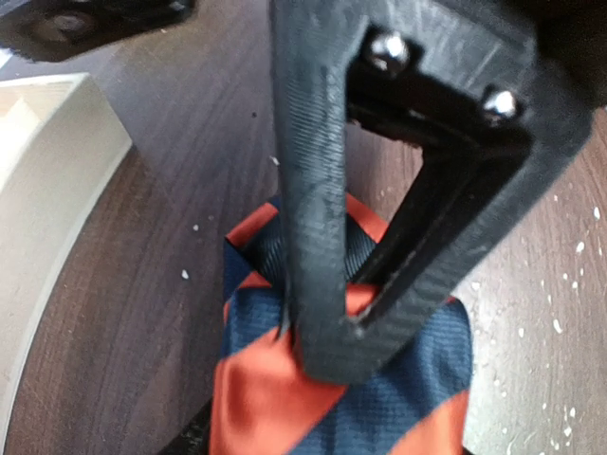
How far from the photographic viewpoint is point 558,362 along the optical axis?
0.101 m

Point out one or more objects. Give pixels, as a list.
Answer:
- tie (341, 408)

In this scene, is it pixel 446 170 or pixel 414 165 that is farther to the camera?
pixel 414 165

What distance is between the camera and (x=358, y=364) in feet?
0.205

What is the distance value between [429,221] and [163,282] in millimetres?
106

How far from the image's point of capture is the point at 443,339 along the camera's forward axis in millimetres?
64

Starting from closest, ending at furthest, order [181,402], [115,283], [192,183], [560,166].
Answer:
[560,166], [181,402], [115,283], [192,183]

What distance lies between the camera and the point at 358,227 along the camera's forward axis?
12.2 cm

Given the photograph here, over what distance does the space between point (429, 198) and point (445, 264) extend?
0.84 inches

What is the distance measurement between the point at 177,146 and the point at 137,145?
27mm

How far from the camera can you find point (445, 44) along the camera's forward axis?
0.127ft

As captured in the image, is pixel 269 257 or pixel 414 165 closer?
pixel 269 257

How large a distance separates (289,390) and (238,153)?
120 mm

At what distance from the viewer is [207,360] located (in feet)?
0.358

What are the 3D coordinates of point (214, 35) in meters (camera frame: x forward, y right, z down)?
(0.206, -0.075, -0.156)

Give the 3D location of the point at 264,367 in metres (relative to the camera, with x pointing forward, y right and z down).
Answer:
(0.062, -0.010, 0.027)

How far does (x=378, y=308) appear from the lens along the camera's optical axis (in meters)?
0.062

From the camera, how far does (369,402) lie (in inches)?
2.37
